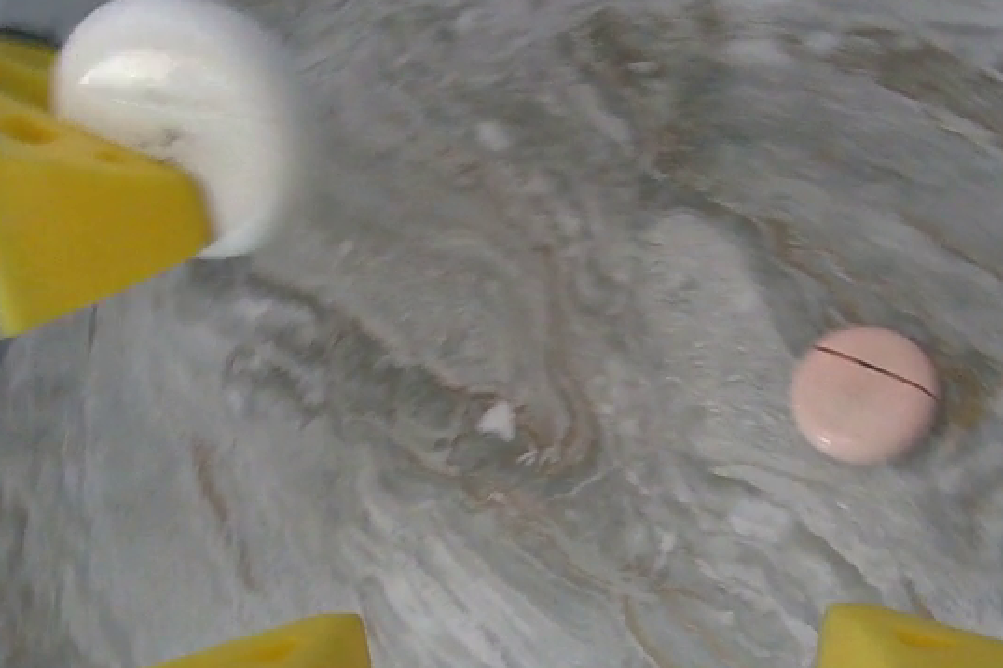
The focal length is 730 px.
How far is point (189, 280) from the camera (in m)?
0.518
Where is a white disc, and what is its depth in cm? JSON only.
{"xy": [166, 73], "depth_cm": 13.1}
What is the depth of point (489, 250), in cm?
39.1
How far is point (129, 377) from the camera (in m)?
0.509
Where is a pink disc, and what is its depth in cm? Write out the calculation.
Position in the image: (864, 387)
Edges: (793, 395), (938, 395)
Span in pixels = 938 - 793 = 145 px
Actual span ≈ 4.8 cm
Depth = focal length * actual span / span in pixels = 730 * 4.8 / 145 = 24.2 cm
